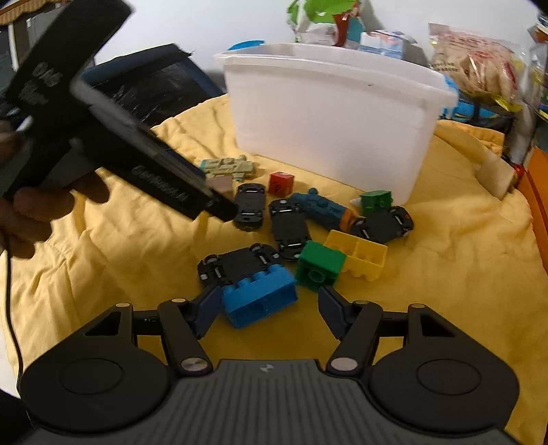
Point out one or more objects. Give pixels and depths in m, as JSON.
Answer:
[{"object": "green brick", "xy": [320, 265], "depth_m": 0.172}, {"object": "blue brick", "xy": [260, 296], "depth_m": 0.160}]

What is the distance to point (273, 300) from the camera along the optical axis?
16.9 centimetres

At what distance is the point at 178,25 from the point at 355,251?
1.32m

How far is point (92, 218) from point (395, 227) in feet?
1.06

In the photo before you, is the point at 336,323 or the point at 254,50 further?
the point at 254,50

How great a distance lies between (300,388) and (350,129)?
0.24 m

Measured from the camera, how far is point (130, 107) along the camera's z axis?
834mm

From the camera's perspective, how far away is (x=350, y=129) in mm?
232

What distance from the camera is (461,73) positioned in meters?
0.34

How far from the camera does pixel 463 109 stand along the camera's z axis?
352 millimetres

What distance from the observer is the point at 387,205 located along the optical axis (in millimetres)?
244

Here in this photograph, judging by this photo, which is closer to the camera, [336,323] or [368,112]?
[336,323]

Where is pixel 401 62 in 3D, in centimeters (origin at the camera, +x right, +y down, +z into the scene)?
(18.4, -23.8, 27.1)

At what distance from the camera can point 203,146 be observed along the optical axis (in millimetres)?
345

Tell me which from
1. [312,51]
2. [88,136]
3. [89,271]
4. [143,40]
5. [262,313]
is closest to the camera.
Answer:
[88,136]

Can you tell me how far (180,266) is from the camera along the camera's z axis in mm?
205

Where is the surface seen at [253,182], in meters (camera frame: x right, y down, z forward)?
(-0.021, -0.053, 0.286)

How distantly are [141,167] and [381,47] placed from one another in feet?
1.94
